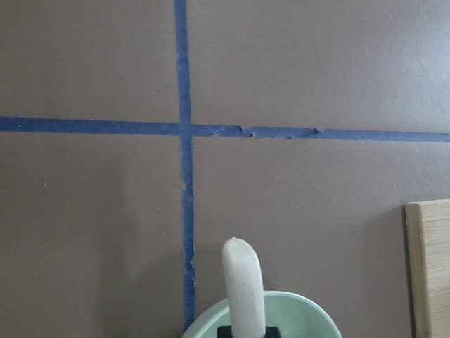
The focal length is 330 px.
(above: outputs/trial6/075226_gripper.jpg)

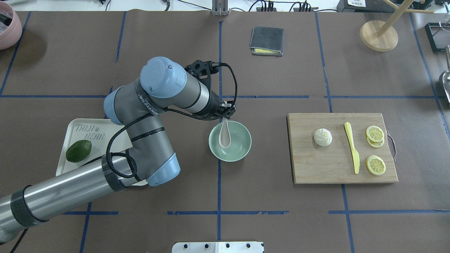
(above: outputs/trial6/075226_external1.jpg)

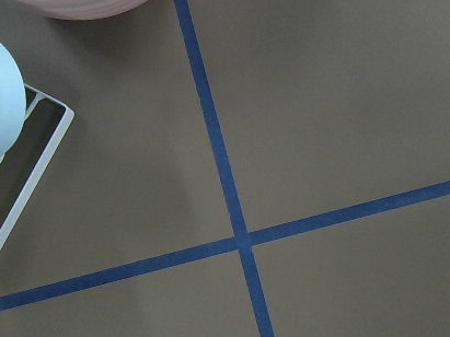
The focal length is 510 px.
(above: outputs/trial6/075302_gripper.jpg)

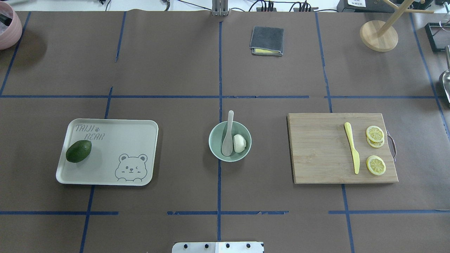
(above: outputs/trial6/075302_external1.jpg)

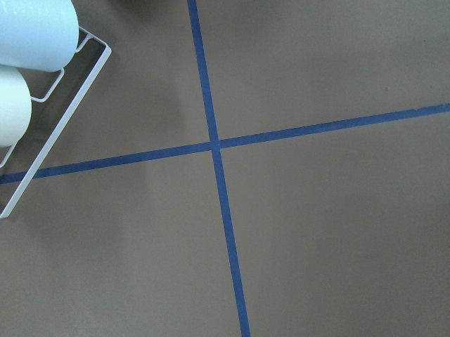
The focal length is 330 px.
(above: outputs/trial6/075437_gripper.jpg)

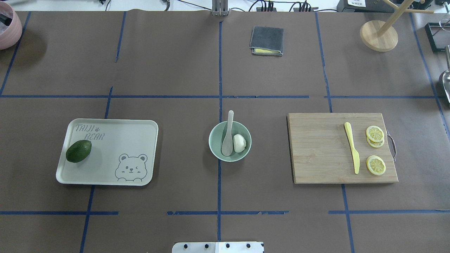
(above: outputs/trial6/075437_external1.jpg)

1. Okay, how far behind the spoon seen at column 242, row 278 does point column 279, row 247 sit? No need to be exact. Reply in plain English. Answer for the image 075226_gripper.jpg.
The camera's distance to point column 279, row 247 is greater than its distance to the spoon seen at column 242, row 278 by 0.13 m.
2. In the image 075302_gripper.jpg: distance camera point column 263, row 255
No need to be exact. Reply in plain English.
Seen from the camera, point column 263, row 255 lies at a depth of 0.37 m.
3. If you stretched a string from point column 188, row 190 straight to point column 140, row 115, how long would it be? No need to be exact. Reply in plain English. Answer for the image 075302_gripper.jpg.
Point column 188, row 190 and point column 140, row 115 are 0.07 m apart.
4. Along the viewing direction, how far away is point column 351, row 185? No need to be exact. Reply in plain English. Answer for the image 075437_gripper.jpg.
From the lens, point column 351, row 185 is about 0.37 m away.
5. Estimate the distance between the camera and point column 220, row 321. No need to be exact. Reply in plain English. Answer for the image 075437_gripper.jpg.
Point column 220, row 321 has a depth from the camera of 0.37 m.
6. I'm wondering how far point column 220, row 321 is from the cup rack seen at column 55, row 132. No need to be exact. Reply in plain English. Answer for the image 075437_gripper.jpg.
The segment joining the cup rack seen at column 55, row 132 and point column 220, row 321 has a length of 0.28 m.
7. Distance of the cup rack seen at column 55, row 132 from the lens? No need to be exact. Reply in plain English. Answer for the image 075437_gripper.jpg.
The distance from the camera to the cup rack seen at column 55, row 132 comes out to 0.36 m.
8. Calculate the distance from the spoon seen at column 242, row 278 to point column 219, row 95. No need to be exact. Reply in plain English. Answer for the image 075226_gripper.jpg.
The spoon seen at column 242, row 278 and point column 219, row 95 sit about 0.16 m from each other.
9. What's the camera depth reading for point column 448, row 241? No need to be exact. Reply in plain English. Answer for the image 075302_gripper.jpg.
The camera sees point column 448, row 241 at a depth of 0.36 m.
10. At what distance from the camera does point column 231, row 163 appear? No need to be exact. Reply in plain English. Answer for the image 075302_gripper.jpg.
The range from the camera to point column 231, row 163 is 0.38 m.
